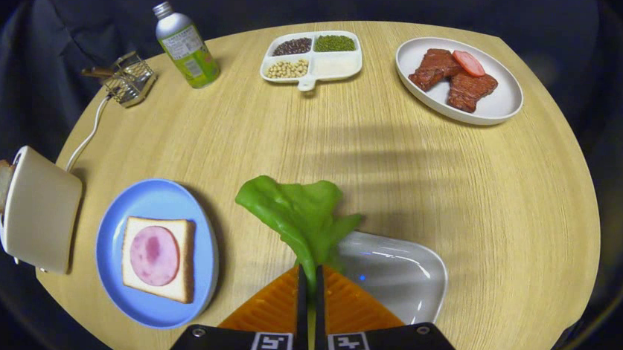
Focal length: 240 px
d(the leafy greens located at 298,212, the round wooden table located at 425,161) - 16.3 cm
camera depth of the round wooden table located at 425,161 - 24.8 cm
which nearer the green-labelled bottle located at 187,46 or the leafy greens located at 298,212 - The leafy greens
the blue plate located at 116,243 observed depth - 24.2 cm
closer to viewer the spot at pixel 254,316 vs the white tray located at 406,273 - The spot at pixel 254,316
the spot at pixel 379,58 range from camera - 34.7 cm
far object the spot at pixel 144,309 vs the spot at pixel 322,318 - The spot at pixel 144,309
